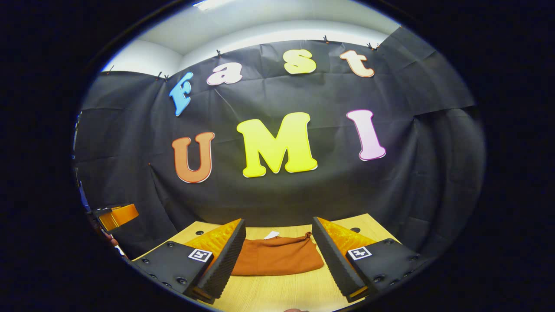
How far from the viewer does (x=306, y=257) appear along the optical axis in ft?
1.320

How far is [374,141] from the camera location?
535mm

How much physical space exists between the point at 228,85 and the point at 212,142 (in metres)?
0.348

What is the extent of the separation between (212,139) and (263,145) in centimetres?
25.5

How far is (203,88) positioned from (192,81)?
11.2cm

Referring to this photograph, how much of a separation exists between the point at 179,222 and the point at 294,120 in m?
0.950

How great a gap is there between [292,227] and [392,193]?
0.587 m

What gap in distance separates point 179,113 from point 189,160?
296 millimetres

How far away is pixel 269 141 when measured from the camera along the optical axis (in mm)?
586

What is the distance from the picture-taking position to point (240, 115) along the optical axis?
0.595 m

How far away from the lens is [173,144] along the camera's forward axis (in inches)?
22.81

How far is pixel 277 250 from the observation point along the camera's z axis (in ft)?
1.551

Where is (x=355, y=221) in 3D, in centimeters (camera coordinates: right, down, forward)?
(38.9, 35.5, 56.3)

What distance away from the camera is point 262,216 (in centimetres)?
62.1

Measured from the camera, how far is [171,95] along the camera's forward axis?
1.823 ft

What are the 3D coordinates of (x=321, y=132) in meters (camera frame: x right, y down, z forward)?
(0.185, -0.131, 0.563)

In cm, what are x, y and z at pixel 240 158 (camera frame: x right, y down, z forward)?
(-17.0, -0.5, 60.5)

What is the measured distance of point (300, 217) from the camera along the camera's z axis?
609 mm
